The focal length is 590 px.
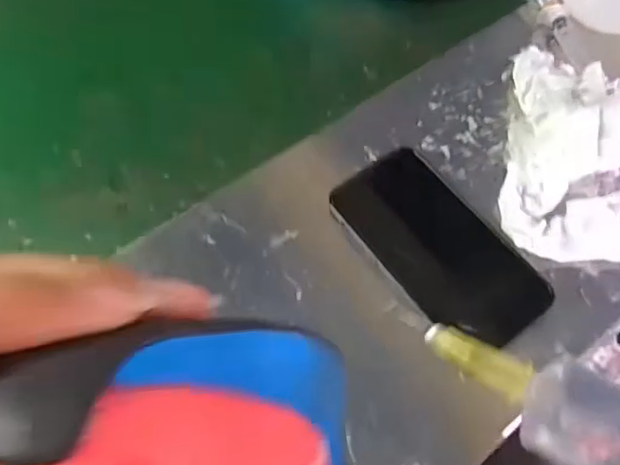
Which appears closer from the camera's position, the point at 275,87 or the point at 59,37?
the point at 275,87

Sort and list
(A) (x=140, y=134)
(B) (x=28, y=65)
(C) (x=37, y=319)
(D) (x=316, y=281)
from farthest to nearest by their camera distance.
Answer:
1. (B) (x=28, y=65)
2. (A) (x=140, y=134)
3. (D) (x=316, y=281)
4. (C) (x=37, y=319)

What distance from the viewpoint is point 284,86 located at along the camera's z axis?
0.508 meters

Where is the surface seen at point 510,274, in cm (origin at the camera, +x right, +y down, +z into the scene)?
(12.6, 2.7, 36.1)

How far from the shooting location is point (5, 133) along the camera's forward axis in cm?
50.6

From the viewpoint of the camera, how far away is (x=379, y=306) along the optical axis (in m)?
0.365

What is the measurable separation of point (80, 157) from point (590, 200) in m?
0.381

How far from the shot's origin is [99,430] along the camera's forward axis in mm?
103

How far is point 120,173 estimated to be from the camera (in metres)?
0.472

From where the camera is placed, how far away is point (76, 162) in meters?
0.483

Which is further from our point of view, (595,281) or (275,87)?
(275,87)

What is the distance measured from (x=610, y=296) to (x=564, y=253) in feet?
0.128

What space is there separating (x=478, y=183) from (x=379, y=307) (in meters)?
0.115

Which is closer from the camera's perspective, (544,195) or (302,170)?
(544,195)

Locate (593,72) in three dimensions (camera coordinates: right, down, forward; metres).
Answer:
(0.195, -0.110, 0.382)

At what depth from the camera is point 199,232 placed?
1.326 feet

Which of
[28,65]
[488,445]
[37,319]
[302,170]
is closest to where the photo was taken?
[37,319]

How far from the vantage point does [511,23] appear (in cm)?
48.1

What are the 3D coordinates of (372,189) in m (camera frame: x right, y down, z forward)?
(0.043, -0.029, 0.392)

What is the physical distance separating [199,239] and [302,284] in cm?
7.6

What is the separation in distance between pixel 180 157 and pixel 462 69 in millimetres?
230

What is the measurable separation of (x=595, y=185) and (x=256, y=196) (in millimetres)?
233

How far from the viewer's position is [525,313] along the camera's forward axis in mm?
353
